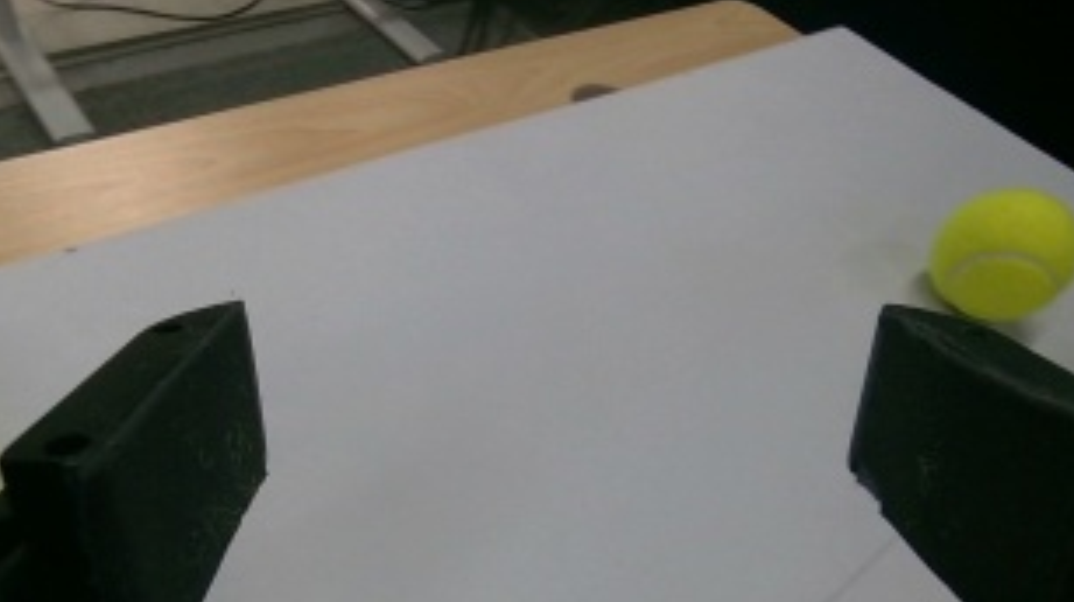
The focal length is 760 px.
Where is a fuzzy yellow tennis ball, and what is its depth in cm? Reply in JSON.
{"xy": [1009, 246], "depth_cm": 36.4}
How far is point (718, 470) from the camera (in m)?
0.31
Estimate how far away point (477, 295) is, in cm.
35.1
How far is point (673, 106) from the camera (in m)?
0.49
